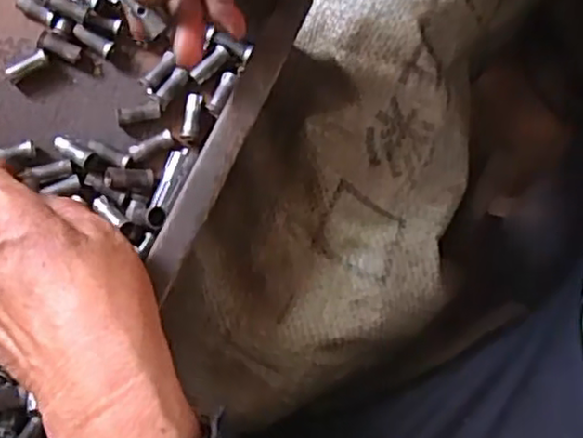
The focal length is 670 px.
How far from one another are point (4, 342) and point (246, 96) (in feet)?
0.516

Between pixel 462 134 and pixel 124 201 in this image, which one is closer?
pixel 124 201

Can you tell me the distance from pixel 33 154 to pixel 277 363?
0.173 meters

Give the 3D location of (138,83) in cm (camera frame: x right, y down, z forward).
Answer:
(-8.6, -7.6, 36.6)

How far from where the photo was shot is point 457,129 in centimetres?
40.5

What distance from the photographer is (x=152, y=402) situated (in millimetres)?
239

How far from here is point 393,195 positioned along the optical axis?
0.395 m

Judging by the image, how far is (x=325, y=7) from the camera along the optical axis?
389mm

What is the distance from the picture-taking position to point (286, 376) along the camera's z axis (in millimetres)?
375

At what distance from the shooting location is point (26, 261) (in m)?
0.251

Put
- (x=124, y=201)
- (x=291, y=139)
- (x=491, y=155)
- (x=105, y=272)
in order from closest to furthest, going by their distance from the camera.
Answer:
(x=105, y=272) < (x=124, y=201) < (x=291, y=139) < (x=491, y=155)

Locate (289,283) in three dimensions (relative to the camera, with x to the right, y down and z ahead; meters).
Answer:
(-0.003, 0.034, 0.376)

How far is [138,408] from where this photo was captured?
238 millimetres

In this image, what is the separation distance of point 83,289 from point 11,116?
154 millimetres

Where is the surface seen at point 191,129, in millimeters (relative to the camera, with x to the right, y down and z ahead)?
(-56, -49, 364)

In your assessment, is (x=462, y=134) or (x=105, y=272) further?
(x=462, y=134)

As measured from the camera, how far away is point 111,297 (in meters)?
0.250

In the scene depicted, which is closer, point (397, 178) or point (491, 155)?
point (397, 178)

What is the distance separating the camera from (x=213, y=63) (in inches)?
14.60

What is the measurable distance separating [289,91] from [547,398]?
0.216 m

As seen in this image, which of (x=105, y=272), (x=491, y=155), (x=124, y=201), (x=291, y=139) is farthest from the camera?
(x=491, y=155)

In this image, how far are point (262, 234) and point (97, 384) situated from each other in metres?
0.163

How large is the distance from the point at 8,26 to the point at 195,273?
6.97 inches
